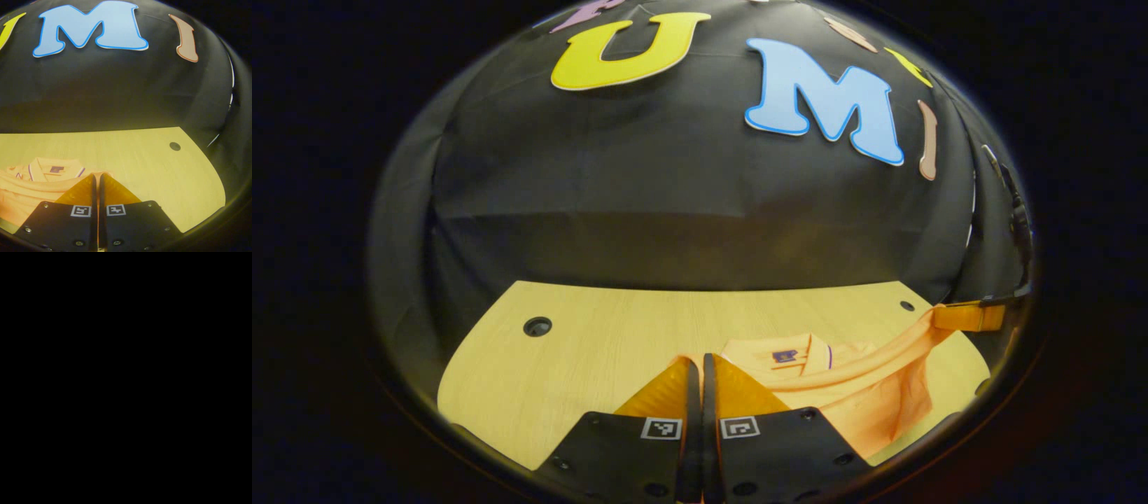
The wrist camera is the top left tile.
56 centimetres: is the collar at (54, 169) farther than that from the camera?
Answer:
no
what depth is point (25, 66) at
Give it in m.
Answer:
That's 0.195 metres.
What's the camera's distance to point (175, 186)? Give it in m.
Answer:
It's 0.275 metres away.
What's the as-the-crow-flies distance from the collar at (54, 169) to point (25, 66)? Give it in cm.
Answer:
Best guess: 39.1 centimetres.
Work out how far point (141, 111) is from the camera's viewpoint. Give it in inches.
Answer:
Somewhere near 17.4 inches.
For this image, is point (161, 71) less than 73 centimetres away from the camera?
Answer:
yes
